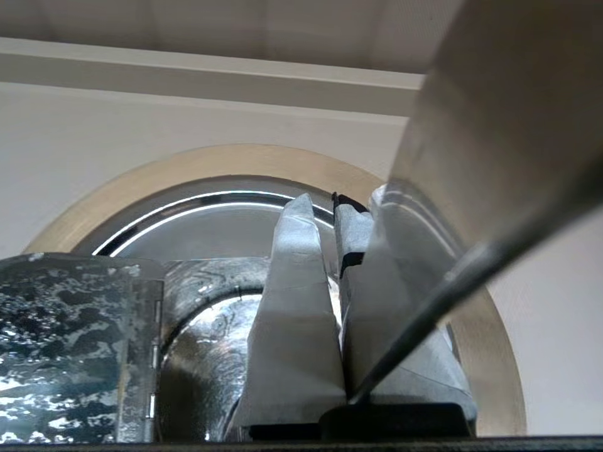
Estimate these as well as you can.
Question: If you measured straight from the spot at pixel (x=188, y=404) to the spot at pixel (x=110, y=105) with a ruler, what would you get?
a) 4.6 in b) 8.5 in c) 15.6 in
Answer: b

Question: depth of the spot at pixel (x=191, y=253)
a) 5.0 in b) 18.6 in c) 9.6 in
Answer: c

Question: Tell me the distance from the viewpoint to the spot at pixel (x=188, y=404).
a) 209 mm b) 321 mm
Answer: a

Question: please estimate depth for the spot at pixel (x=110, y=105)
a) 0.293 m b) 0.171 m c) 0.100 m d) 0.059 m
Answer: a

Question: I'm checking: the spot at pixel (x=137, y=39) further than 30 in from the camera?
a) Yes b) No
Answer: b

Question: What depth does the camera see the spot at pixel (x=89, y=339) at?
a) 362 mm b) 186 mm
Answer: b

